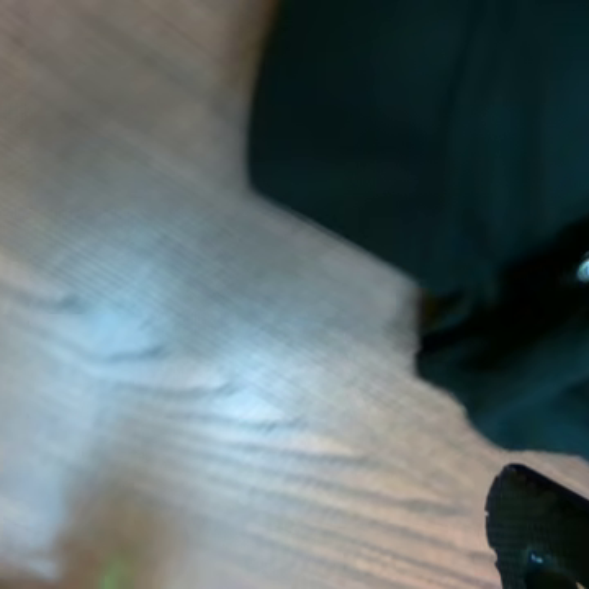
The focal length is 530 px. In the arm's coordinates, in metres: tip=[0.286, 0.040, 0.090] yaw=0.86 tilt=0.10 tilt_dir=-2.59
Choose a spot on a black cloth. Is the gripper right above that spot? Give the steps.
Black cloth: at (517, 136)
Going straight down, the gripper lands at: (266, 273)
Error right in the picture: about 0.073 m
Error up in the picture: about 0.050 m
Picture right, in the arm's axes = (cos(yaw), sin(yaw)) = (cos(0.86), sin(0.86)) = (0.652, 0.758)
Picture up, in the arm's axes = (-sin(yaw), cos(yaw)) = (-0.758, 0.652)
Move = error right * picture right + error up * picture up = 0.073 * (0.652, 0.758) + 0.050 * (-0.758, 0.652) = (0.010, 0.088) m
Goal = tip + move = (0.286, 0.040) + (0.010, 0.088) = (0.296, 0.128) m
Distance to move = sqrt(0.010^2 + 0.088^2) = 0.089 m
Lined up (within 0.02 m)? 0.089 >= 0.02, so no
